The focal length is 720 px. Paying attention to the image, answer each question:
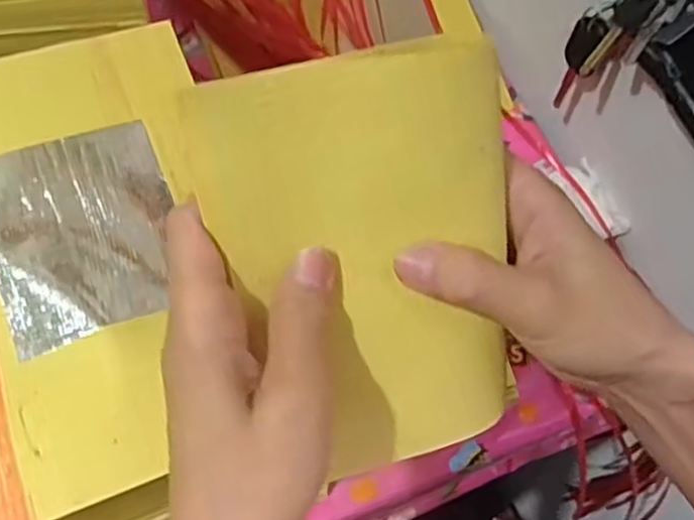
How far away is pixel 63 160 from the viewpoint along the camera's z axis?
0.359 metres

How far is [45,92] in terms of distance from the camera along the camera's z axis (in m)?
0.378

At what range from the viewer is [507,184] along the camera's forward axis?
0.274 m

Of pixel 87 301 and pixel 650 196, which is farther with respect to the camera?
pixel 650 196

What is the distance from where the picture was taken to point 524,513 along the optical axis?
98.6 cm

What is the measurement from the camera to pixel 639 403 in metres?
0.299

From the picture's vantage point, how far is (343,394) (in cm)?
28.1

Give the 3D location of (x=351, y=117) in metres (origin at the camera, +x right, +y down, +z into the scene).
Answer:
(0.002, -0.048, 0.243)

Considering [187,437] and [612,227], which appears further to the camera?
[612,227]

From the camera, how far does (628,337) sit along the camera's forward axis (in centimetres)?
26.5

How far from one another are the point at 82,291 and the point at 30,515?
0.326ft

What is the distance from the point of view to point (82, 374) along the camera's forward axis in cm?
32.0

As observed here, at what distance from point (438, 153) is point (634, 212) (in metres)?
0.359

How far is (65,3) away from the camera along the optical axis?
16.87 inches

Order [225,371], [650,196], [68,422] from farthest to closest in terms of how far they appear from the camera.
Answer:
[650,196] → [68,422] → [225,371]

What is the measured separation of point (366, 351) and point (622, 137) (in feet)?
1.143

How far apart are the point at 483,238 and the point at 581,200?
34.0 centimetres

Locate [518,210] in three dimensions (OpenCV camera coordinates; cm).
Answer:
(6.7, -1.9, 27.9)

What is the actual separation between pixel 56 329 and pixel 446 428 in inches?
7.02

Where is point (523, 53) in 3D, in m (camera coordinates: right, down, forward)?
(0.153, -0.179, 0.623)

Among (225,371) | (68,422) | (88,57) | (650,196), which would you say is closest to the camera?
(225,371)

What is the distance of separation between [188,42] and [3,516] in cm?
45.4

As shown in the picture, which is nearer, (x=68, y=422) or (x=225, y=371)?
(x=225, y=371)
